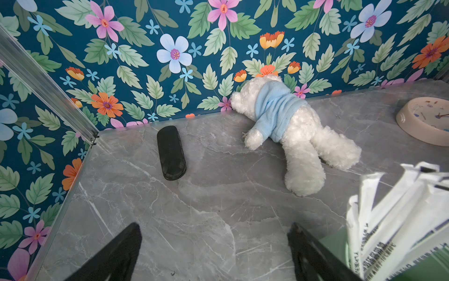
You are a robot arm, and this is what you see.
* **the light-blue sweater at pixel 278,103 horizontal side vs hand:** right
* **fingertips to the teddy bear at pixel 284,116 along approach axis (inches):** 10
* **lateral gap to the teddy bear at pixel 284,116 (inches):** right: 6
* **gripper advance to level with the light-blue sweater at pixel 278,103 (inches):** 11
